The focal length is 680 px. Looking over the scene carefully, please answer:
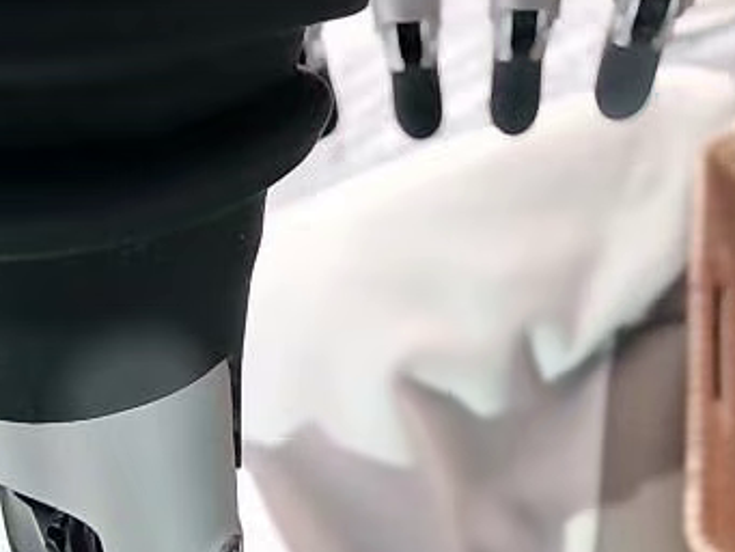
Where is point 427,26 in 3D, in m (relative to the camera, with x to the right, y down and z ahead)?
(0.013, -0.053, 0.146)

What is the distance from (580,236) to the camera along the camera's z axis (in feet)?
1.451

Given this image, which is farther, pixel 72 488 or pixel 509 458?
pixel 509 458

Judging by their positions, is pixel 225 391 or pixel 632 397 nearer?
pixel 225 391

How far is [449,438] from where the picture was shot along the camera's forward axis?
395 mm

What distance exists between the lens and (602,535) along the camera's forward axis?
0.395 m

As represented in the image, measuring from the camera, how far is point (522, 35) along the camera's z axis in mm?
152

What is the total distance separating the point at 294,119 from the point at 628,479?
0.403 metres

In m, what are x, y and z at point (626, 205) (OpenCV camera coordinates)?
(0.179, -0.048, 0.455)

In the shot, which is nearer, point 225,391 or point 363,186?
point 225,391

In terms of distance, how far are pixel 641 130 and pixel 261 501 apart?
0.356 meters

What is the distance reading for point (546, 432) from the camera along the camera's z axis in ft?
1.394

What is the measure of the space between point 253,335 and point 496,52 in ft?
0.958

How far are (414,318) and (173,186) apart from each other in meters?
0.355

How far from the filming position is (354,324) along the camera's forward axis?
0.407 meters

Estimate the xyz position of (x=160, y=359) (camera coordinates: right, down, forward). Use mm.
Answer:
(-20, 8, 67)

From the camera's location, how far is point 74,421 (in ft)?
0.221

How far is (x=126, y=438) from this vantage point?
0.070 meters

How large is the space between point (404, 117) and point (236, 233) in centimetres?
11.5

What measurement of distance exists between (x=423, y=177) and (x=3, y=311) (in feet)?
1.355

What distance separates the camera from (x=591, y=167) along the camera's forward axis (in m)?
0.461
